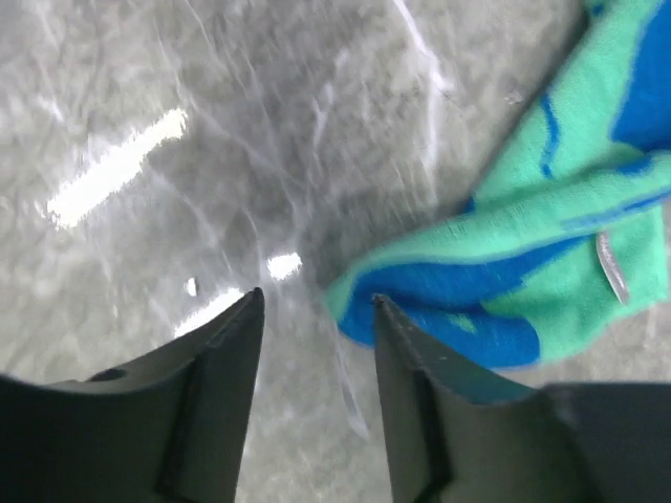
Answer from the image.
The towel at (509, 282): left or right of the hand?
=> right
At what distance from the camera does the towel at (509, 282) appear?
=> 0.218 metres
